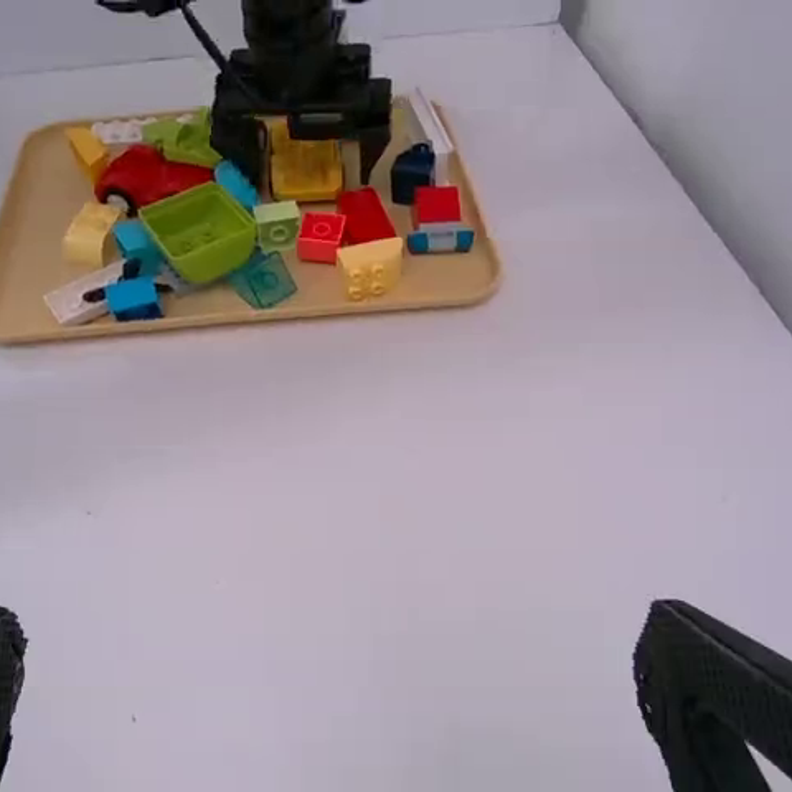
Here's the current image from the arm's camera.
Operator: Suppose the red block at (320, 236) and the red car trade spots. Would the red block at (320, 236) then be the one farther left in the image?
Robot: yes
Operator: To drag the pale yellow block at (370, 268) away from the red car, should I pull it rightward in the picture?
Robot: yes
